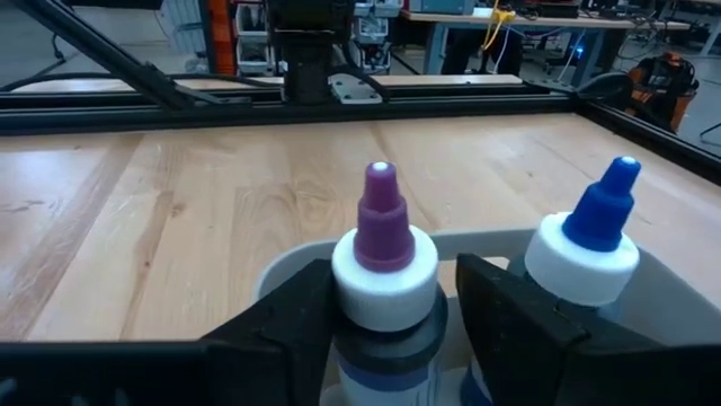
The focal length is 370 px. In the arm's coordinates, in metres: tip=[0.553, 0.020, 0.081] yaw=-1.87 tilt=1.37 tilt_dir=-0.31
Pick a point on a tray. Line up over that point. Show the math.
Tray: pixel (286, 265)
Going straight down, the gripper lands at: (397, 267)
Offset right in the picture ~ -0.035 m
Offset up in the picture ~ 0.007 m
Picture right, in the arm's axes = (cos(yaw), sin(yaw)) = (cos(-1.87), sin(-1.87)) = (-0.295, -0.956)
Picture up, in the arm's axes = (-sin(yaw), cos(yaw)) = (0.956, -0.295)
Move = offset right * picture right + offset up * picture up = -0.035 * (-0.295, -0.956) + 0.007 * (0.956, -0.295) = (0.017, 0.031) m
New position = tip + move = (0.553, 0.020) + (0.017, 0.031) = (0.570, 0.051) m
Distance to move = sqrt(0.017**2 + 0.031**2) = 0.035 m
Lined up before moving (within 0.02 m)? 0.035 >= 0.02, so no
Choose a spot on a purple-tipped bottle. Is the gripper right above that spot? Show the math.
Purple-tipped bottle: pixel (383, 262)
Going straight down, the gripper lands at: (397, 267)
Offset right in the picture ~ -0.005 m
Offset up in the picture ~ -0.016 m
Picture right, in the arm's axes = (cos(yaw), sin(yaw)) = (cos(-1.87), sin(-1.87)) = (-0.295, -0.956)
Picture up, in the arm's axes = (-sin(yaw), cos(yaw)) = (0.956, -0.295)
Move = offset right * picture right + offset up * picture up = -0.005 * (-0.295, -0.956) + (-0.016) * (0.956, -0.295) = (-0.014, 0.009) m
New position = tip + move = (0.553, 0.020) + (-0.014, 0.009) = (0.539, 0.029) m
Distance to move = sqrt((-0.014)**2 + 0.009**2) = 0.017 m
Lined up (within 0.02 m)? 0.017 < 0.02, so yes
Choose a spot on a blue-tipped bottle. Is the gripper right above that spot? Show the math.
Blue-tipped bottle: pixel (587, 245)
Going straight down, the gripper lands at: (397, 267)
Offset right in the picture ~ 0.051 m
Offset up in the picture ~ -0.003 m
Picture right, in the arm's axes = (cos(yaw), sin(yaw)) = (cos(-1.87), sin(-1.87)) = (-0.295, -0.956)
Picture up, in the arm's axes = (-sin(yaw), cos(yaw)) = (0.956, -0.295)
Move = offset right * picture right + offset up * picture up = 0.051 * (-0.295, -0.956) + (-0.003) * (0.956, -0.295) = (-0.018, -0.048) m
New position = tip + move = (0.553, 0.020) + (-0.018, -0.048) = (0.535, -0.028) m
Distance to move = sqrt((-0.018)**2 + (-0.048)**2) = 0.051 m
Lined up (within 0.02 m)? 0.051 >= 0.02, so no
